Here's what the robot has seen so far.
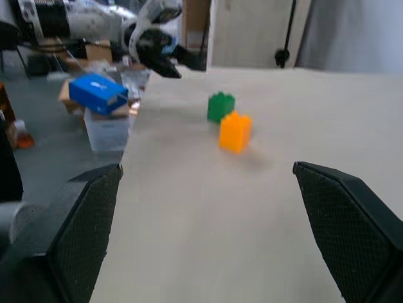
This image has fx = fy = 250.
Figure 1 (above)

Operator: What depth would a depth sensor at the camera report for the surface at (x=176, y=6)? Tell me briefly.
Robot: The camera depth at the surface at (x=176, y=6) is 0.363 m.
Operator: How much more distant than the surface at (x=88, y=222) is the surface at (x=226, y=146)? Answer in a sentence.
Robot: In this image, the surface at (x=226, y=146) is behind the surface at (x=88, y=222) by roughly 0.273 m.
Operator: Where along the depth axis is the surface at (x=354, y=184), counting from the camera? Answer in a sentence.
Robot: The camera is separated from the surface at (x=354, y=184) by 0.075 m.
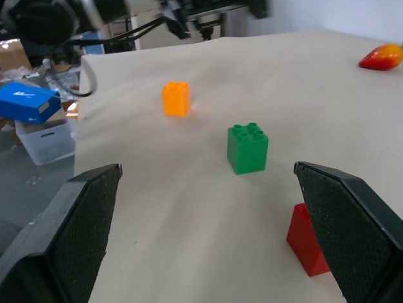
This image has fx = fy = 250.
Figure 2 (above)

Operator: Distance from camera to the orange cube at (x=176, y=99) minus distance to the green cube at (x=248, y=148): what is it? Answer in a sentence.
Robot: The depth of the orange cube at (x=176, y=99) exceeds that of the green cube at (x=248, y=148) by 0.110 m.
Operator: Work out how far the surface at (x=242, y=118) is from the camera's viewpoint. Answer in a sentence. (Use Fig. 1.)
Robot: The surface at (x=242, y=118) has a depth from the camera of 0.331 m.
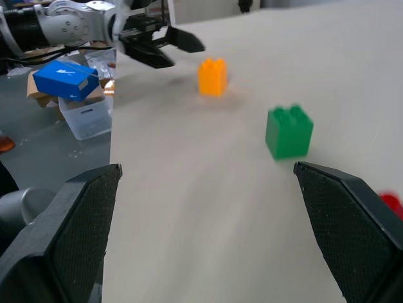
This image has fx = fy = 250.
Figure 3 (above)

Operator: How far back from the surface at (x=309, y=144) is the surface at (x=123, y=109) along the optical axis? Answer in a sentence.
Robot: The surface at (x=123, y=109) is more remote from the camera than the surface at (x=309, y=144) by 0.110 m.
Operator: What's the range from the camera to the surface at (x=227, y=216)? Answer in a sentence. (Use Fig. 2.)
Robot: From the lens, the surface at (x=227, y=216) is about 0.214 m away.
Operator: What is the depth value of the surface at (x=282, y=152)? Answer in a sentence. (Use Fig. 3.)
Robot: The image puts the surface at (x=282, y=152) at a depth of 0.240 m.
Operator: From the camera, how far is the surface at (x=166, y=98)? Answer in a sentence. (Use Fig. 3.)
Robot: The range from the camera to the surface at (x=166, y=98) is 0.364 m.
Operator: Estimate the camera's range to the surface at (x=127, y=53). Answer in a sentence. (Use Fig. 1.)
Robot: The surface at (x=127, y=53) has a depth from the camera of 0.407 m.
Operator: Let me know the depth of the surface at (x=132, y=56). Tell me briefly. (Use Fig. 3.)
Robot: The camera depth at the surface at (x=132, y=56) is 0.371 m.
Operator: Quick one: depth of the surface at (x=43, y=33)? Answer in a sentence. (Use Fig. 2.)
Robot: The camera is separated from the surface at (x=43, y=33) by 0.271 m.
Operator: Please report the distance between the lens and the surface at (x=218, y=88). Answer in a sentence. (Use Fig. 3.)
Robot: Seen from the camera, the surface at (x=218, y=88) lies at a depth of 0.345 m.
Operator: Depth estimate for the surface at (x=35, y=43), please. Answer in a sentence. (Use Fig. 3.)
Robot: The surface at (x=35, y=43) appears at a camera distance of 0.357 m.
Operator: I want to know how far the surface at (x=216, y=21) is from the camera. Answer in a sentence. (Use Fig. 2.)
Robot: Measured from the camera, the surface at (x=216, y=21) is 0.264 m away.
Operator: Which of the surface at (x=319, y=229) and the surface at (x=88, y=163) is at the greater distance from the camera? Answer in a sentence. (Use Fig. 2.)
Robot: Of the surface at (x=319, y=229) and the surface at (x=88, y=163), the one with the larger depth is the surface at (x=88, y=163).
